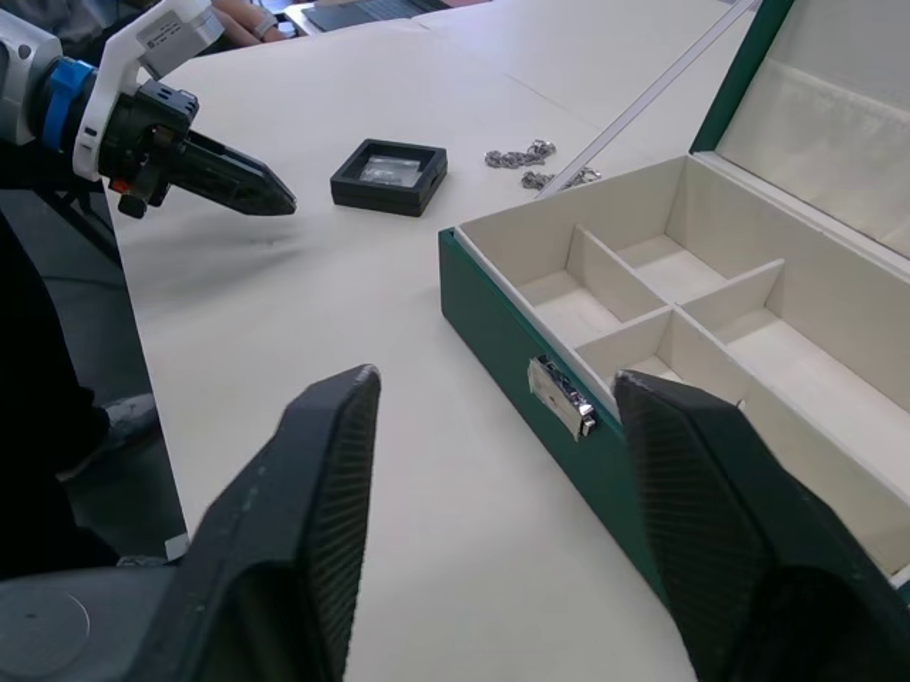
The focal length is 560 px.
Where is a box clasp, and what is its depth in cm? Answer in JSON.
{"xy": [548, 382], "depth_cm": 22.5}
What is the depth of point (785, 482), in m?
0.065
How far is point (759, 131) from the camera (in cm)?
31.8
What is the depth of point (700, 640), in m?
0.071
